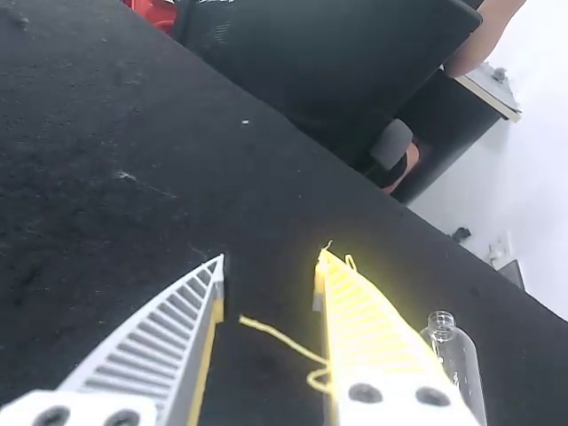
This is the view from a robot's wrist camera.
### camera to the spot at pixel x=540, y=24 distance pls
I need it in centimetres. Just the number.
158.8

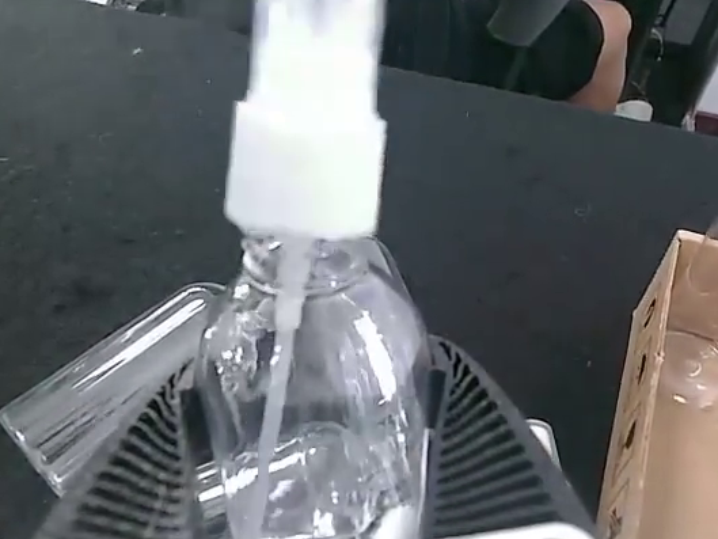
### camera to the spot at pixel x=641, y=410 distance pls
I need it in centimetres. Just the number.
21.5

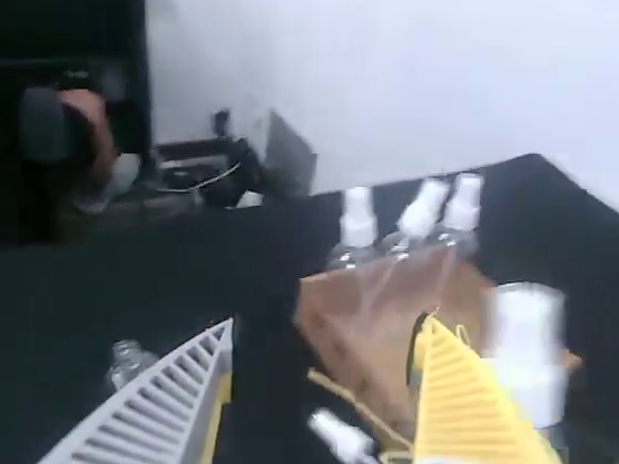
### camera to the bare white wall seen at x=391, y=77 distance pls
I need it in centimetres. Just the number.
107.5

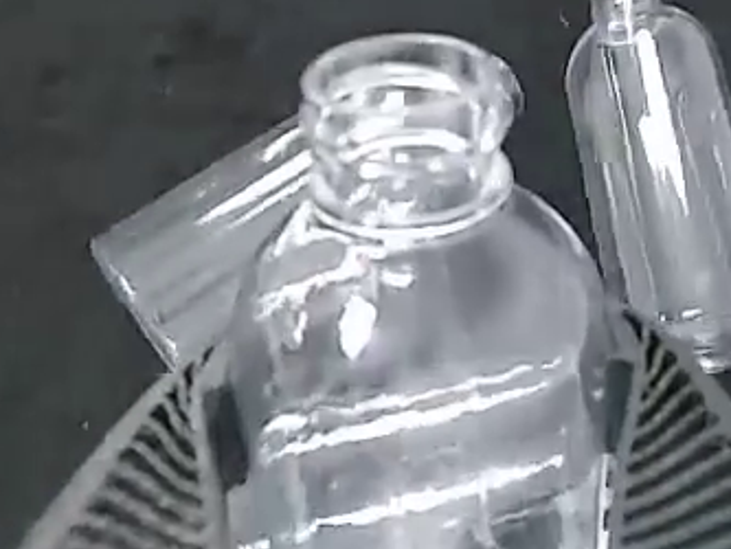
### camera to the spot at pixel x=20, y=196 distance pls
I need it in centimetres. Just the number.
28.1

